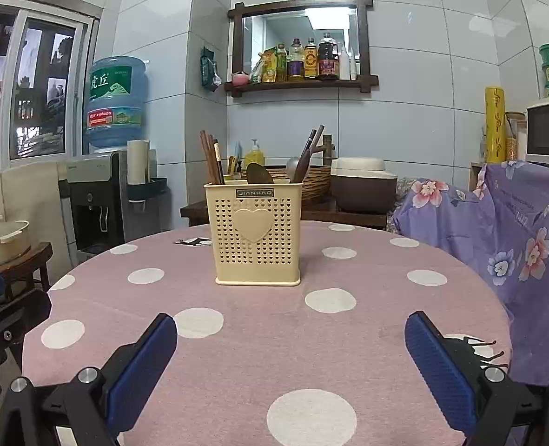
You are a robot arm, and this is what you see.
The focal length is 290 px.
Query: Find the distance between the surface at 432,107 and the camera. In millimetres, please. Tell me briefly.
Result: Approximately 1187 millimeters.
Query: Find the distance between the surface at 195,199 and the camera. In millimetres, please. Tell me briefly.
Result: 1255 millimeters.
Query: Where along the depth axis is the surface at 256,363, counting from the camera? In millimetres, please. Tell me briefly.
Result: Estimated at 260 millimeters.
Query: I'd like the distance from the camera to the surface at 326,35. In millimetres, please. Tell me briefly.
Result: Close to 1177 millimeters.
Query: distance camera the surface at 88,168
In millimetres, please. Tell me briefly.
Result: Close to 954 millimeters.
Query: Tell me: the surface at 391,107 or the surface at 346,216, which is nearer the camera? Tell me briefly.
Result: The surface at 346,216 is the nearer one.
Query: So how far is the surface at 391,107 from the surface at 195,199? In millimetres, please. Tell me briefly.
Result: Roughly 1036 millimeters in a straight line.
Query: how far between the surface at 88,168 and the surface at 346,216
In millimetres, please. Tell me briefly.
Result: Approximately 1013 millimeters.
